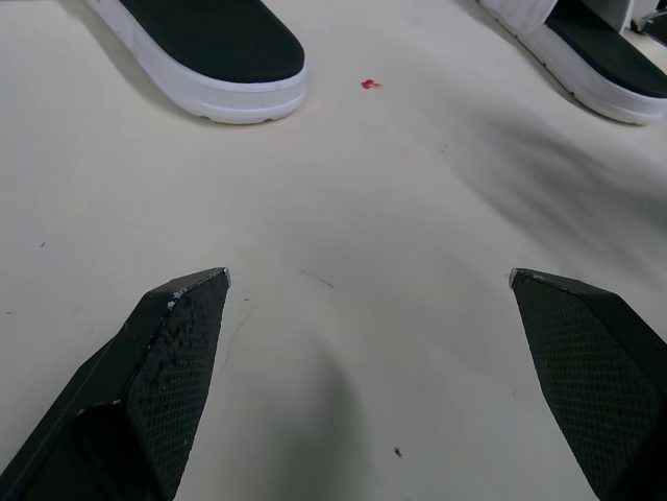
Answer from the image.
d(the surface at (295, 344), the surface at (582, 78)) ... 33.2 cm
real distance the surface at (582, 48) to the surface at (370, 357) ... 33.2 cm
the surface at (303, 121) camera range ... 22.3 cm
